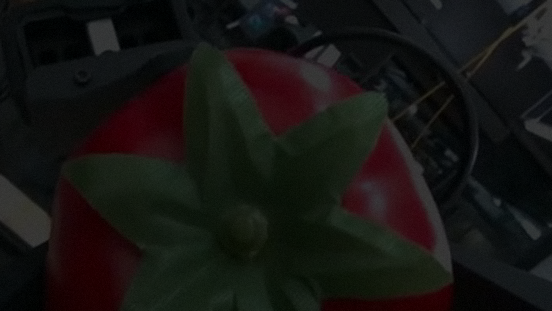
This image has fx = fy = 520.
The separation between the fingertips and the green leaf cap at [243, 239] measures 3.9 cm.
